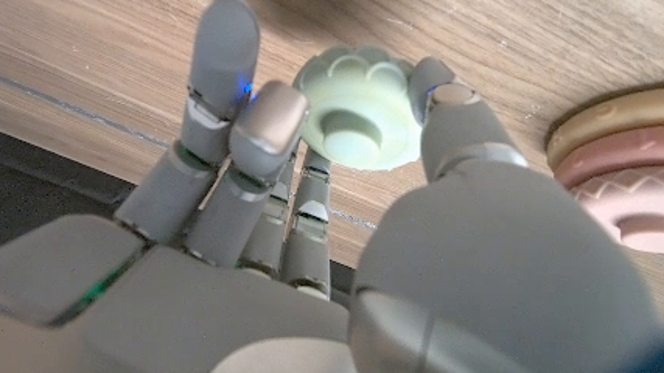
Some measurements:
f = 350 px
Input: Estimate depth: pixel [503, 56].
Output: 20.1 centimeters.
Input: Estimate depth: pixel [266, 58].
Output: 24.0 centimeters.
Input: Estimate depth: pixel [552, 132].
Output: 24.6 centimeters.
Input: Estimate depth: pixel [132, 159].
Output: 49.6 centimeters.
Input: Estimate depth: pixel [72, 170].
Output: 58.0 centimeters.
